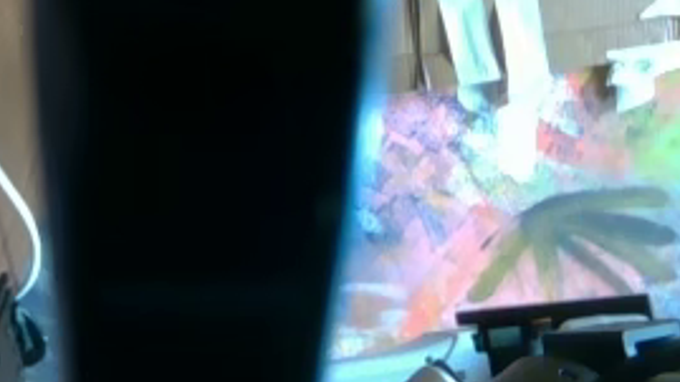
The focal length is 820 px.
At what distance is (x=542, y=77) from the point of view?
108.7 cm

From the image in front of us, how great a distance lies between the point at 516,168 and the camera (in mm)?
1149

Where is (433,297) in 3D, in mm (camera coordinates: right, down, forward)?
(125, 147, 1235)

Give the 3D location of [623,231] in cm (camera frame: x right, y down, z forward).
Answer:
(37.7, 5.0, 122.5)

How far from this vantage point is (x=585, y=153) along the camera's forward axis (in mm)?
1153

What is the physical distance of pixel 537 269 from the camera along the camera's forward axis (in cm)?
123.6

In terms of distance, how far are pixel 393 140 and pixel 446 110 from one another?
0.253 feet

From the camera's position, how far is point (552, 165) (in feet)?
3.789

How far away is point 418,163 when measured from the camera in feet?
3.686

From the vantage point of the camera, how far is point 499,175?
45.34 inches

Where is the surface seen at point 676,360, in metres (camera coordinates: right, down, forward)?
(0.115, 0.058, 0.321)

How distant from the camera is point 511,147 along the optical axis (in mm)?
1132

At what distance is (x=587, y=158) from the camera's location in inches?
45.60
